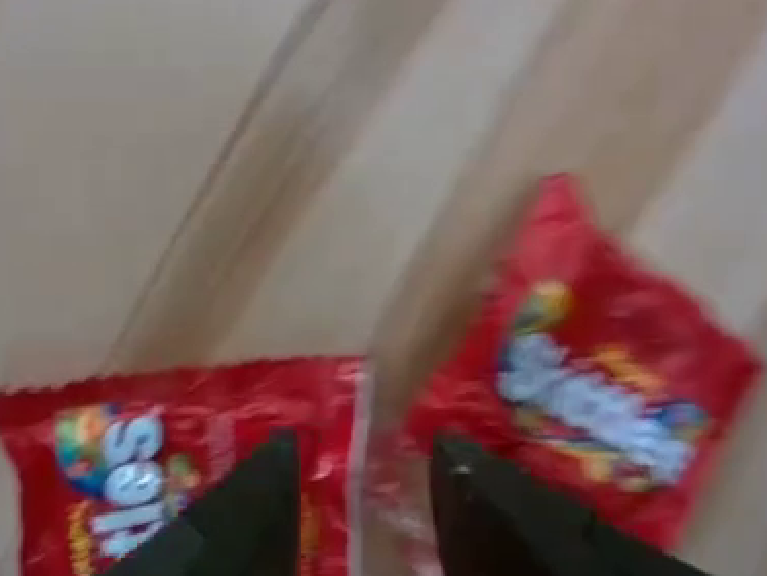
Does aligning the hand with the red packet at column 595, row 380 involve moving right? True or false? true
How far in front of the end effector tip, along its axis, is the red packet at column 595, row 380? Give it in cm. approx. 3.5cm
